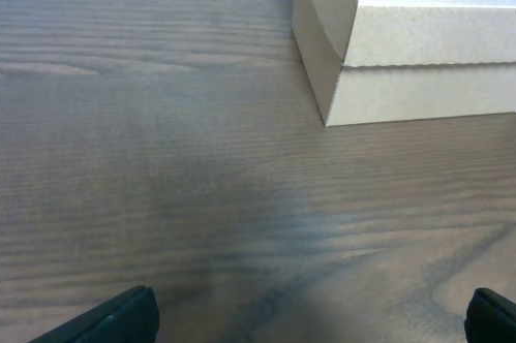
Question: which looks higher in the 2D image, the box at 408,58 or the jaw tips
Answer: the box at 408,58

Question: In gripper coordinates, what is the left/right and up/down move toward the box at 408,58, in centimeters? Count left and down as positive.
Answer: [-6.4, -5.1]

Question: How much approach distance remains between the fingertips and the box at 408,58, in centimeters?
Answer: 15.9

